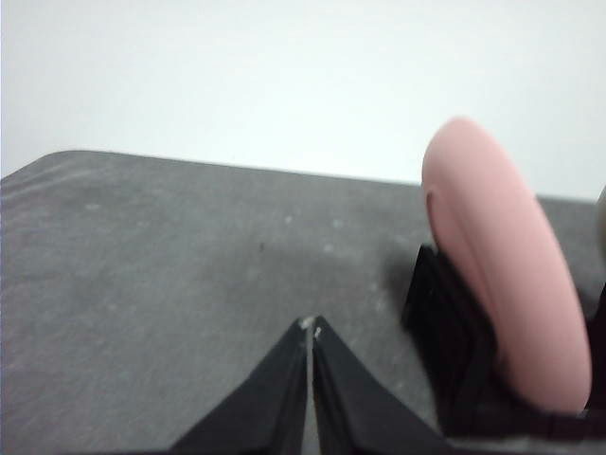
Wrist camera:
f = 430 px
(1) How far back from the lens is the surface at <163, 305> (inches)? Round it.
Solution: 15in.
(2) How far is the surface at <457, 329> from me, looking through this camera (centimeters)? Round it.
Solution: 28cm.
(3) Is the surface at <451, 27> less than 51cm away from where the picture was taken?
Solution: No.
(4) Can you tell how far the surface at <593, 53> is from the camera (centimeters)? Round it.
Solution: 69cm.
